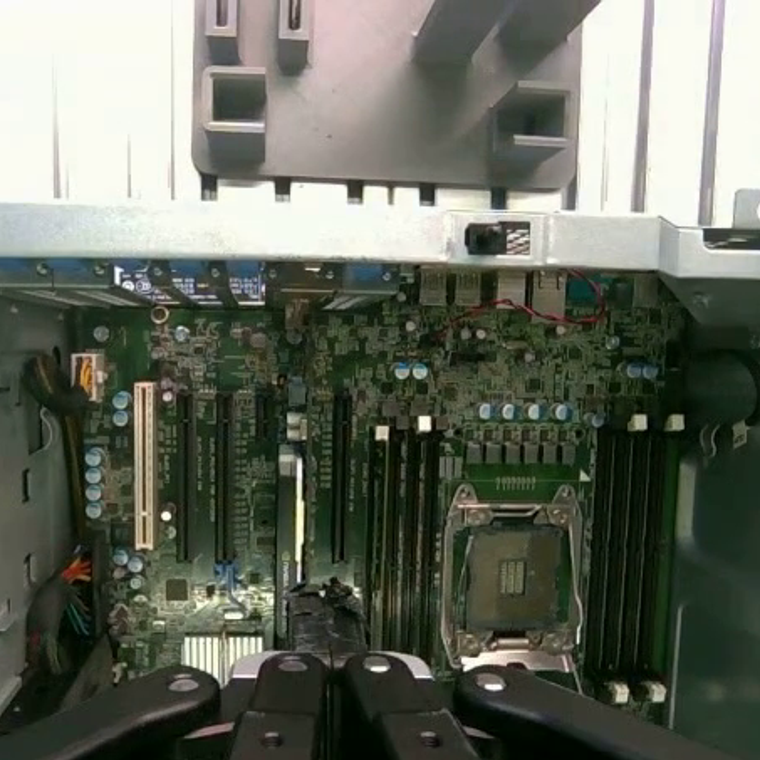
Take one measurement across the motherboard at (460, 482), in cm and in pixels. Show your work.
Real size ≈ 31.3 cm
Edges: (85, 469), (669, 490)
Size in the image = √((669 - 85)² + (490 - 469)²) = 584 px
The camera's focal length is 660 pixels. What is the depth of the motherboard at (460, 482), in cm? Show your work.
Depth = focal length × real size / size in the image = 660 × 31.3 / 584 = 35.4 cm
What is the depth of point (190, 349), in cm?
34.5
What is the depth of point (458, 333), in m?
0.35
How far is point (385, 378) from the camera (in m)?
0.35
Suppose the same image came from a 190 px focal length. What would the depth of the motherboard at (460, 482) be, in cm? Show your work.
Depth = focal length × real size / size in the image = 190 × 31.3 / 584 = 10.2 cm
